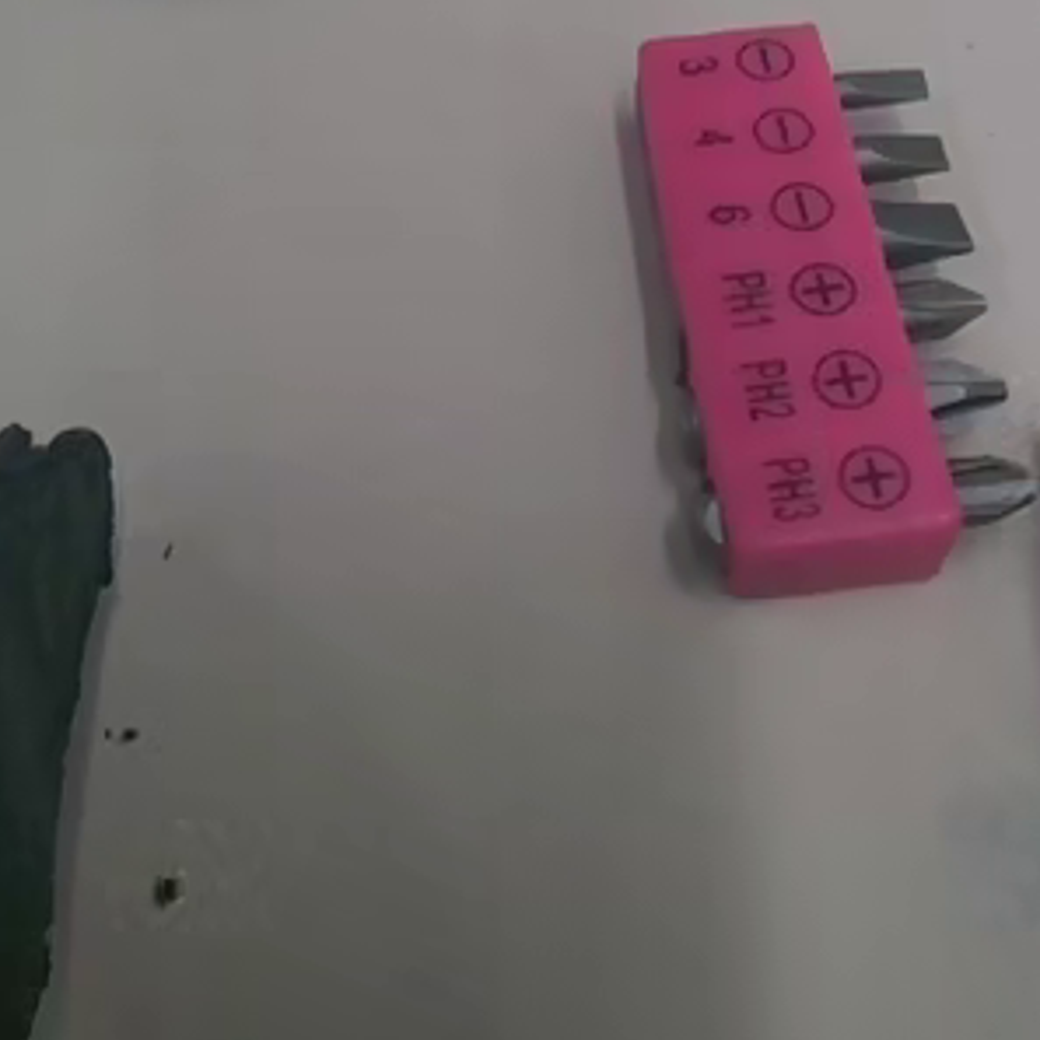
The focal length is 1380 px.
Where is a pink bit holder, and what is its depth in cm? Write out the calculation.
Position in the image: (782, 320)
Endpoints: (683, 330), (893, 288)
Size in pixels = √((893 − 683)² + (330 − 288)²) = 214 px
Physical size ≈ 1.6 cm
Depth = focal length × physical size / size in pixels = 1380 × 1.6 / 214 = 10.3 cm
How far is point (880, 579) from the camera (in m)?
0.10
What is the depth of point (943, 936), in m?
0.09
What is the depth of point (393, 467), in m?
0.10
